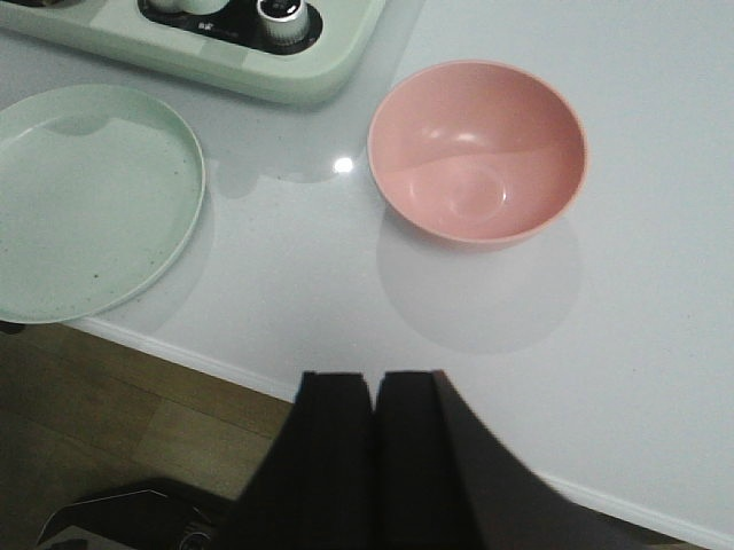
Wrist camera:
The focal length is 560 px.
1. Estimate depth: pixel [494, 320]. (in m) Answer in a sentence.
From where the picture was taken, pixel [494, 320] is about 0.367 metres away.
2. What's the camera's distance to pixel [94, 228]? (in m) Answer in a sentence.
The distance between the camera and pixel [94, 228] comes out to 0.392 metres.
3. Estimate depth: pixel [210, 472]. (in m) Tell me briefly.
The camera is separated from pixel [210, 472] by 1.113 metres.
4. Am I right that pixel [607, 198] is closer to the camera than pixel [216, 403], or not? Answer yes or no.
yes
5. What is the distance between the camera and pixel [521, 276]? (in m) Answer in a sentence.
The distance between the camera and pixel [521, 276] comes out to 0.378 metres.
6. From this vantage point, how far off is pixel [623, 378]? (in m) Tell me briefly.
The distance from the camera to pixel [623, 378] is 0.350 metres.
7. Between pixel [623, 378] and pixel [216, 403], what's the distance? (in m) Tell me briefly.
Pixel [623, 378] and pixel [216, 403] are 0.962 metres apart.
